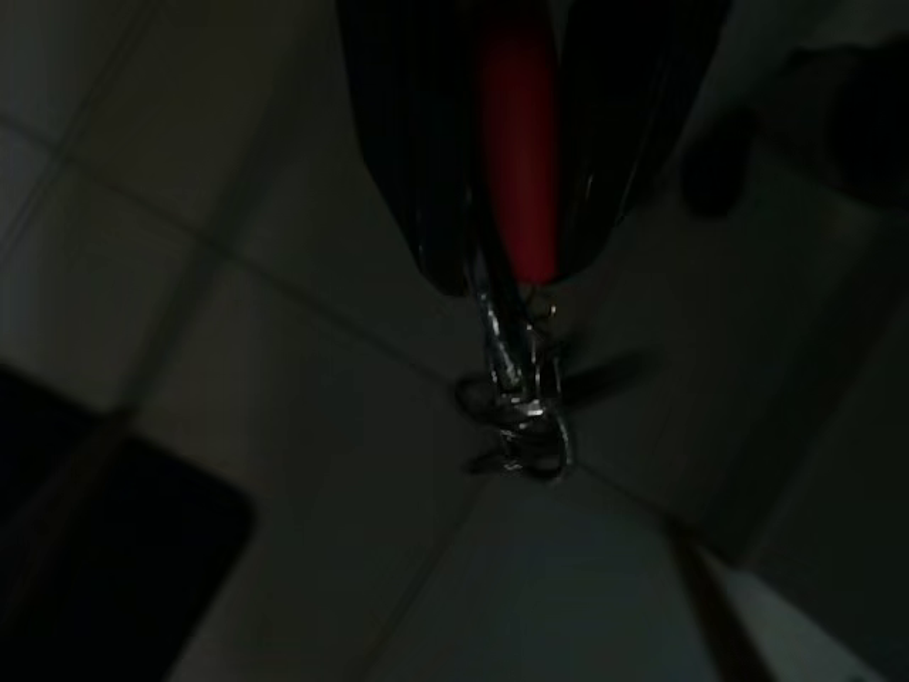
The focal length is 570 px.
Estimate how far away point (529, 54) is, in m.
0.069
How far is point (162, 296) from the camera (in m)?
0.717
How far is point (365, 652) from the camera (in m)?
0.798
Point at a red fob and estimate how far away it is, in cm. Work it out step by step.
Position in the image: (519, 142)
Opposite edges: (480, 143), (558, 140)
Span in the image = sqrt((558 - 480)^2 + (143 - 140)^2) = 78 px
Real span: about 1.0 cm
Distance from the camera = focal length * real span / span in the image = 570 * 1.0 / 78 = 7.3 cm
